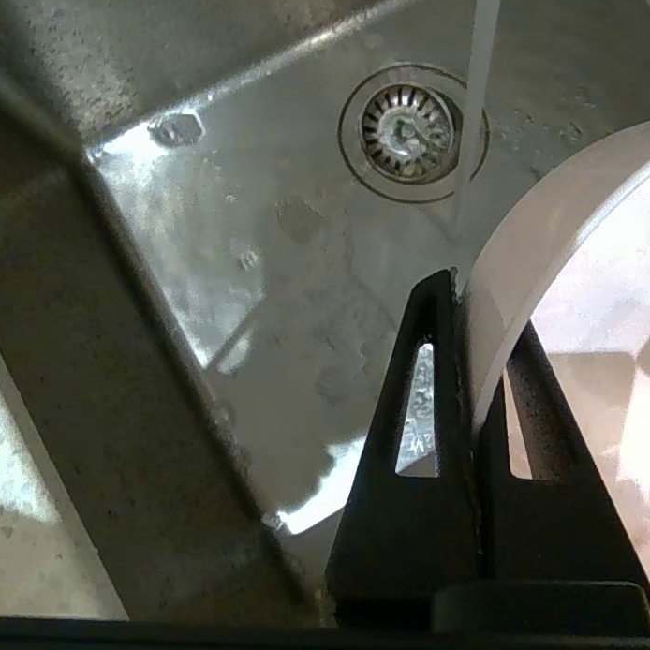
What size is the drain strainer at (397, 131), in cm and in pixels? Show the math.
True span ≈ 9.6 cm
Edge pixels: (339, 126), (459, 137)
Span in pixels = √((459 - 339)² + (137 - 126)²) = 121 px
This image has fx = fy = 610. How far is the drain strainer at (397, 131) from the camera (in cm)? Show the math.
Distance = focal length · true span / span in pixels = 610 · 9.6 / 121 = 48.4 cm
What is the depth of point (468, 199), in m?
0.47
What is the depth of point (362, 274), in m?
0.46
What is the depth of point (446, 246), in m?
0.47
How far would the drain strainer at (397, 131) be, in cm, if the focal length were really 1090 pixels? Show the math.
Distance = focal length · true span / span in pixels = 1090 · 9.6 / 121 = 86.5 cm
